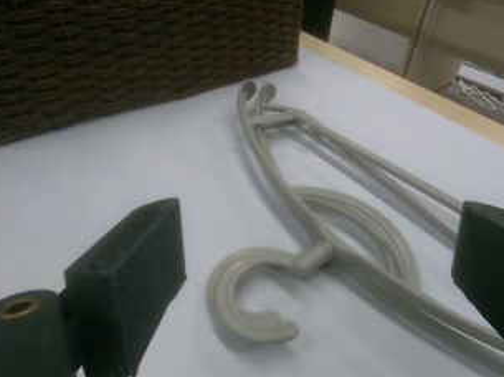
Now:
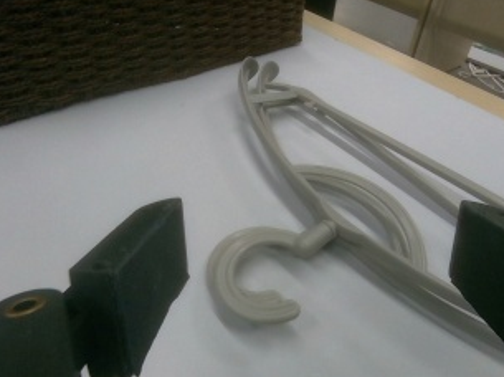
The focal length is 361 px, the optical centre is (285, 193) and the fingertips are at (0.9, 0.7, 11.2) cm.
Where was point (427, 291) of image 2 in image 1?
[421, 311]
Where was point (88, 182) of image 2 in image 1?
[88, 201]
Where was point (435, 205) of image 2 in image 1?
[429, 227]
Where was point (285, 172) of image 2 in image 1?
[282, 193]
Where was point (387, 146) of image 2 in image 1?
[381, 167]
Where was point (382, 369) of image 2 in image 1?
out of view
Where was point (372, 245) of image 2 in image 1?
[368, 266]
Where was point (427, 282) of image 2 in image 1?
[421, 303]
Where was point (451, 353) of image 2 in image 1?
[446, 372]
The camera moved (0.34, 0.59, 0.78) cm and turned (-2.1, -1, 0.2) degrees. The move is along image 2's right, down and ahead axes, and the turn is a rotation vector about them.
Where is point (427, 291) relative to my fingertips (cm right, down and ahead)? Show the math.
In image 1: (421, 311)
Lens distortion: small
Without the rotation = (421, 311) rotated by (2.1, 1, -0.2) degrees = (427, 297)
Disparity in y = 297 − 291 = 6 px, too small to triangulate
Depth by eye ≈ 21.1 cm
Right of the camera = (x − centre x) × depth ÷ focal length = (427 − 285) × 21.1 ÷ 361 = 8.3 cm
Down from the camera = (y − centre y) × depth ÷ focal length = (291 − 193) × 21.1 ÷ 361 = 5.7 cm
From the fingertips = (right, down, depth) − fingertips = (8.3, 5.7, 21.1) − (0.9, 0.7, 11.2) = (7.4, 5.0, 9.9) cm
Is that point where the fingertips would close? no
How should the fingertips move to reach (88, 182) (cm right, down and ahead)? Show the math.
In image 1: (88, 201)
Lens distortion: small
Without the rotation = (88, 201) rotated by (2.1, 1, -0.2) degrees = (96, 188)
Disparity in x = 96 − 88 = 8 px, too small to triangulate
Depth by eye ≈ 27.4 cm
Right of the camera ≈ -15.1 cm
Down from the camera ≈ -0.8 cm
From the fingertips = (right, down, depth) − fingertips = (-15.1, -0.8, 27.4) − (0.9, 0.7, 11.2) = (-16.0, -1.5, 16.2) cm
Is that point where the fingertips would close? no
